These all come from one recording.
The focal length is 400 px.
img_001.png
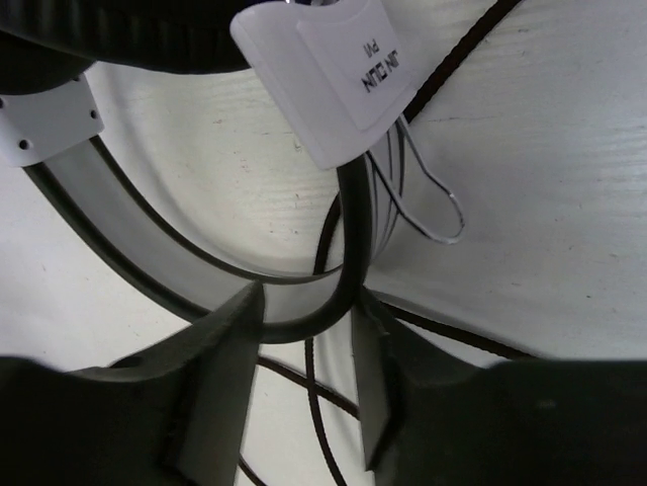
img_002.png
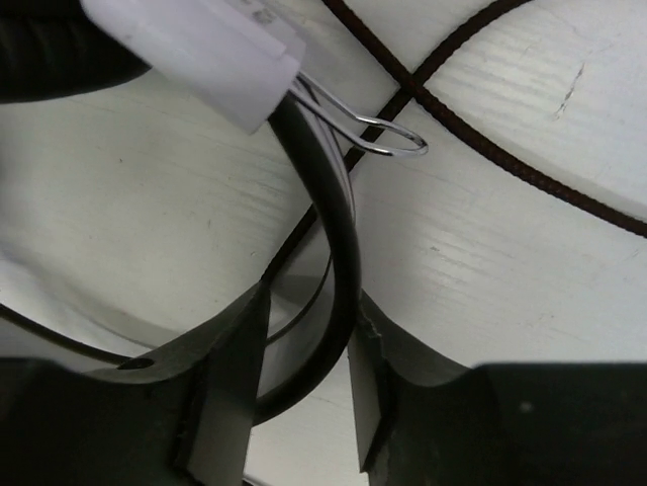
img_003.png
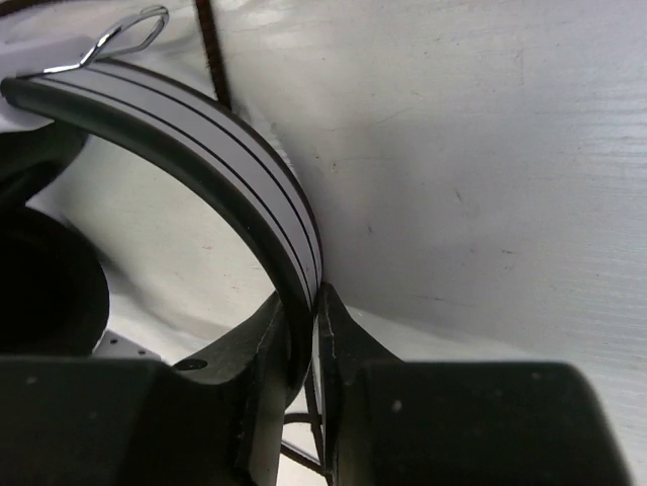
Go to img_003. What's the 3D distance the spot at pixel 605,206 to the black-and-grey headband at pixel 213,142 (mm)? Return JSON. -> {"answer_mm": 96}
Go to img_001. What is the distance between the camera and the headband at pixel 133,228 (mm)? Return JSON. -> {"answer_mm": 177}
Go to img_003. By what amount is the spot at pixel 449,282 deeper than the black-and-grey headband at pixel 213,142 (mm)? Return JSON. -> {"answer_mm": 26}
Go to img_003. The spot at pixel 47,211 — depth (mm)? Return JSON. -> {"answer_mm": 216}
